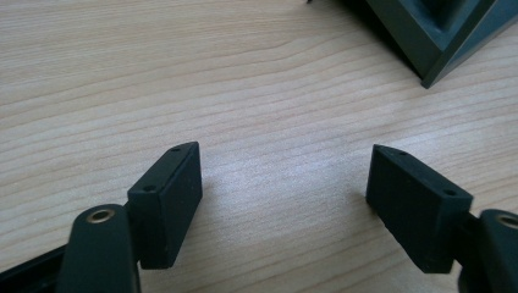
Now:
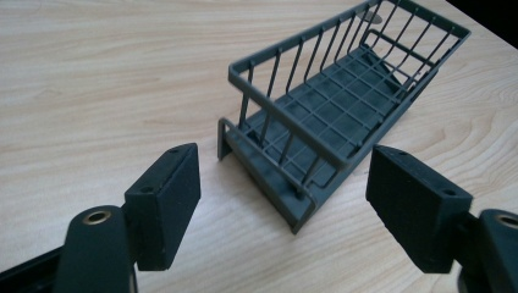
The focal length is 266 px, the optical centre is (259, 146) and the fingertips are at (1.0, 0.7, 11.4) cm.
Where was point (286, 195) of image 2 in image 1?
[424, 21]
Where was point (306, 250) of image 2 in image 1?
[447, 109]
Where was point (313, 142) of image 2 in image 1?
out of view
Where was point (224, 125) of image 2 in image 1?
out of view
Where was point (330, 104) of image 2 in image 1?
out of view
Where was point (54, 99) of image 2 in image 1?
out of view
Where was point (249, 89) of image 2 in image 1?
out of view
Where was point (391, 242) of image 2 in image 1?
out of view
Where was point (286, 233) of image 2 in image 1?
[413, 86]
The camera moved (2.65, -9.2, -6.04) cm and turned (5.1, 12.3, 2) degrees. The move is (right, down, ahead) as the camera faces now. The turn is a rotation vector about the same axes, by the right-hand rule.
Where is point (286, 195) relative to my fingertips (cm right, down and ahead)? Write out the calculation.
Match in image 1: (424, 21)
Lens distortion: small
With the camera's turn undone = (424, 21) rotated by (-5.1, -12.3, -2) degrees = (346, 55)
Shift in y = 55 - 195 = -140 px
Pixels from centre = 55 - 146 = -91 px
Depth = (focal length * move down - pixels from centre * move ahead) / shift = (266 * (-9.2) - (-91) * (-6.04)) / (-140) = (-2447.2 - 549.64) / (-140) = -2996.84 / (-140) = 21.4 cm
Right of the camera = (x - centre x) * depth / focal length = (286 - 259) * 21.4 / 266 = 2.2 cm
Down from the camera = (y - centre y) * depth / focal length = (195 - 146) * 21.4 / 266 = 3.9 cm
From the fingertips = (right, down, depth) - fingertips = (2.2, 3.9, 21.4) - (1.0, 0.7, 11.4) = (1.2, 3.2, 10.0) cm
Between the fingers? no
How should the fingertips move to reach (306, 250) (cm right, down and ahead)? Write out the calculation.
Match in image 1: (447, 109)
Lens distortion: small
With the camera's turn undone = (447, 109) rotated by (-5.1, -12.3, -2) degrees = (370, 131)
Shift in y = 131 - 250 = -119 px
Pixels from centre = 131 - 146 = -15 px
Depth = (focal length * move down - pixels from centre * move ahead) / shift = (266 * (-9.2) - (-15) * (-6.04)) / (-119) = (-2447.2 - 90.6) / (-119) = -2537.8 / (-119) = 21.3 cm
Right of the camera = (x - centre x) * depth / focal length = (306 - 259) * 21.3 / 266 = 3.8 cm
Down from the camera = (y - centre y) * depth / focal length = (250 - 146) * 21.3 / 266 = 8.3 cm
From the fingertips = (right, down, depth) - fingertips = (3.8, 8.3, 21.3) - (1.0, 0.7, 11.4) = (2.8, 7.6, 9.9) cm
Between the fingers? no
